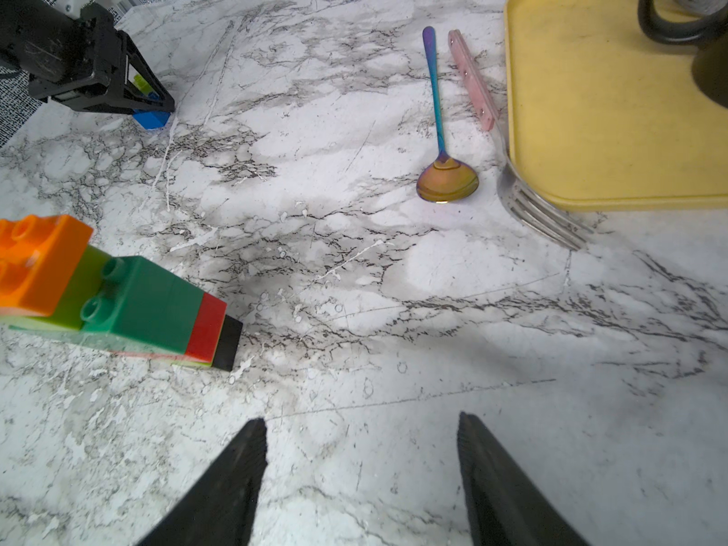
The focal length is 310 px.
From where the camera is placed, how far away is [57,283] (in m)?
0.101

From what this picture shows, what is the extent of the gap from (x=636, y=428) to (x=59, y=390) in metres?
0.378

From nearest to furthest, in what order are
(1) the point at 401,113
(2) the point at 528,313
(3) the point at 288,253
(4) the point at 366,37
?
1. (2) the point at 528,313
2. (3) the point at 288,253
3. (1) the point at 401,113
4. (4) the point at 366,37

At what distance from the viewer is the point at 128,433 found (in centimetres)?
20.8

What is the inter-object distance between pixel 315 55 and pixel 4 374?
16.26 inches

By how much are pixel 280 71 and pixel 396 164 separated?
0.209 meters

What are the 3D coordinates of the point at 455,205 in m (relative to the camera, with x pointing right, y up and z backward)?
(0.063, 0.044, -0.210)

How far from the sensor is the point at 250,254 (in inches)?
9.60

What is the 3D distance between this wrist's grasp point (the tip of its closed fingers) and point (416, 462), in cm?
7.8

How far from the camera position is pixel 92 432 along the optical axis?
0.711 feet

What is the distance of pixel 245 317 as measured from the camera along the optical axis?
8.70 inches

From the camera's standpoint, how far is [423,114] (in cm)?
25.3

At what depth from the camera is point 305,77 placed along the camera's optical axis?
0.324 m

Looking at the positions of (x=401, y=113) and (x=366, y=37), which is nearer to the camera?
(x=401, y=113)

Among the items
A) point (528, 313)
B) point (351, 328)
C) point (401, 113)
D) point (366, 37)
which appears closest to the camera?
point (528, 313)

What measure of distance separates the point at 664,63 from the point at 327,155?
0.246 m

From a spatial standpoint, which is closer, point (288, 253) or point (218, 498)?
point (218, 498)

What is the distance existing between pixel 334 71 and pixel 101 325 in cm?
30.0

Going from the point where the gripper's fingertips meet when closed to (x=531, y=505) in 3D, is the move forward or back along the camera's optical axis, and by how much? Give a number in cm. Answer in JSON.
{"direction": "back", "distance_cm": 3.2}

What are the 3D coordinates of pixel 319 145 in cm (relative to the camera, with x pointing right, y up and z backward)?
(-4.1, 10.8, -27.4)

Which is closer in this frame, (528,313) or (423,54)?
(528,313)

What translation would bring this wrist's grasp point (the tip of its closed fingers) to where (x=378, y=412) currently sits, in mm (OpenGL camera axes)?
(9, -24, -75)

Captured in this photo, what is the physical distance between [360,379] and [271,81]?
0.322 m

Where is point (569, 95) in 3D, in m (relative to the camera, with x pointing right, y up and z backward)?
(0.147, 0.118, -0.216)

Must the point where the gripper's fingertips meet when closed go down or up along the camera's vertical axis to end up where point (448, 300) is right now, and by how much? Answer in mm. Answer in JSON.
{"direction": "up", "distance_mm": 33}

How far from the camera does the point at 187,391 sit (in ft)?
0.687

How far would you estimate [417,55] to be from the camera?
0.286 m
